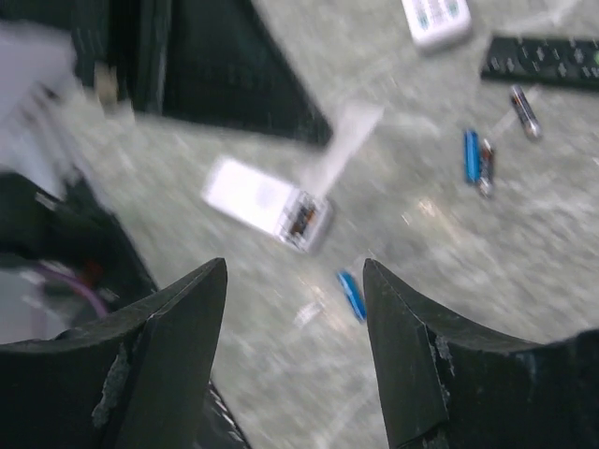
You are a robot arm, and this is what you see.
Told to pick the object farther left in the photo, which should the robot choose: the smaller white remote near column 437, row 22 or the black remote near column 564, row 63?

the smaller white remote

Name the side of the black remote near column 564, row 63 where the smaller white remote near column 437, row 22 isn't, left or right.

right

